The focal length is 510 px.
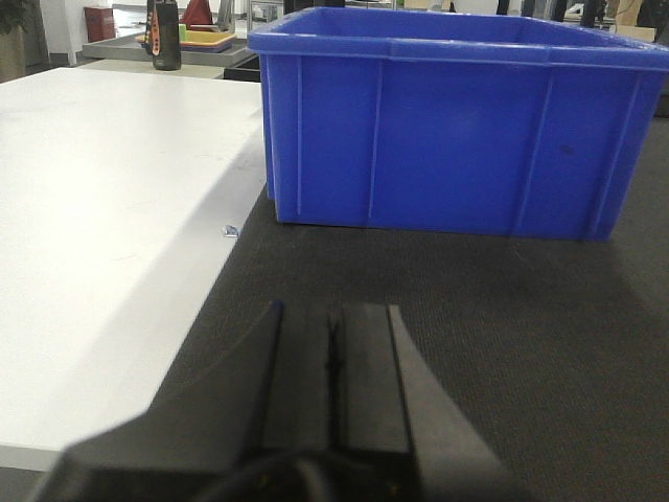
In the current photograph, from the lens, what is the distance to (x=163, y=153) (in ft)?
2.294

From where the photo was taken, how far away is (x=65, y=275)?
0.420 m

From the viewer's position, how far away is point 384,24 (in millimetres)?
790

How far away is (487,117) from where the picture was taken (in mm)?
437

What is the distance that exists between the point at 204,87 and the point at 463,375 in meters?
0.921

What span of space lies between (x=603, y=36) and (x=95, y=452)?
22.68 inches

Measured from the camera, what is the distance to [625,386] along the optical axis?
0.308 metres

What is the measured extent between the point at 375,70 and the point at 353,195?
0.374 ft

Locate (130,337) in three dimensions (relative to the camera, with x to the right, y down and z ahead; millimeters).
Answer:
(-129, 74, 349)

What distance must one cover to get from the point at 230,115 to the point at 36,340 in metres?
0.600

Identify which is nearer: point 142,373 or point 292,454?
point 292,454

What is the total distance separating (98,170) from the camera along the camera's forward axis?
25.06 inches

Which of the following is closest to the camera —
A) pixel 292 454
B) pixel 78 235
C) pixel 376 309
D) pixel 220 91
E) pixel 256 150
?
pixel 292 454

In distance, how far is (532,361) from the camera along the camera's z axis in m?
0.327

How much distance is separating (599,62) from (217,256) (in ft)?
1.140

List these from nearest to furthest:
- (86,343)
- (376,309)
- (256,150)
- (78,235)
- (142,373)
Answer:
(376,309) → (142,373) → (86,343) → (78,235) → (256,150)

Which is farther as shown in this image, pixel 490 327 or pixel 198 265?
pixel 198 265

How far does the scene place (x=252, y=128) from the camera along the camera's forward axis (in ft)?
2.689

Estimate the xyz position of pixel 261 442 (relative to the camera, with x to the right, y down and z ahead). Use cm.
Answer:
(-0.9, 3.0, 7.4)

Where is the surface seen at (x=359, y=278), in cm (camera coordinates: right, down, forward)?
(2.9, 4.1, 41.2)

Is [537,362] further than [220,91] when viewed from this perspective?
No

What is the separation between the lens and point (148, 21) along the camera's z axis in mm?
1147

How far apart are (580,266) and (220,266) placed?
305mm
